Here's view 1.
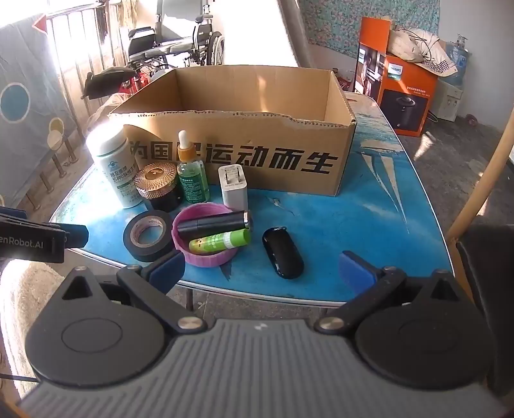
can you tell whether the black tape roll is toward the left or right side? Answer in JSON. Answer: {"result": "left"}
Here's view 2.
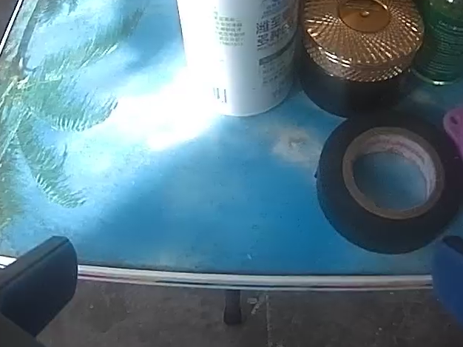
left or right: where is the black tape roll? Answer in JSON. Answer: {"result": "right"}
